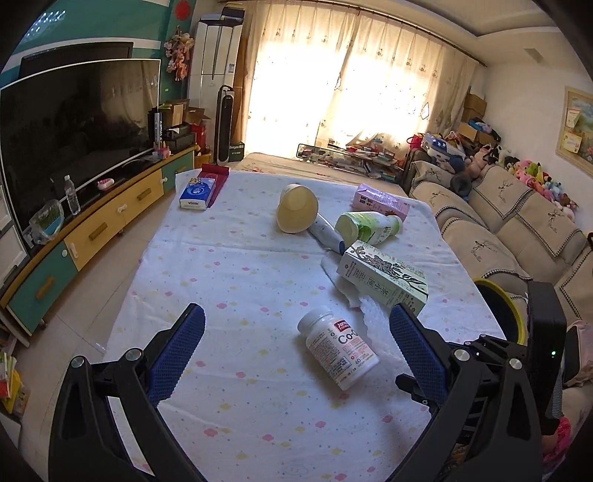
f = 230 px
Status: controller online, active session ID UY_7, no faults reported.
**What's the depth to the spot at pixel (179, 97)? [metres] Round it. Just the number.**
1.9

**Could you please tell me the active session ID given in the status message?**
The active session ID is UY_7.

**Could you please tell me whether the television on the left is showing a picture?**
No, the television screen is dark.

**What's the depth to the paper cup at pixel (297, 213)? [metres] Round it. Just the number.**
0.4

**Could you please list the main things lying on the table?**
On the table are a white bottle with a printed label, a green and white bottle, a beige cup or bowl on its side, a few small boxes and some crumpled white material.

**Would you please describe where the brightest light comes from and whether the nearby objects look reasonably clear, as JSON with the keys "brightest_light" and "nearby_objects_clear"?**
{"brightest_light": "curtained window at the back", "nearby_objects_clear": true}

